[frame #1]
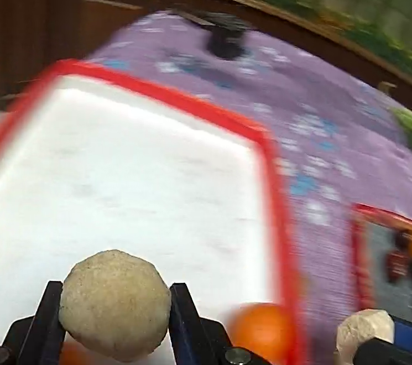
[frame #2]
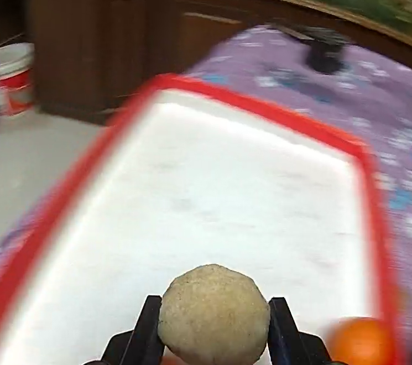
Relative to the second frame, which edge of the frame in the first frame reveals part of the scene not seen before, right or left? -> Right
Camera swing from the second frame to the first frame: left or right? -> Right
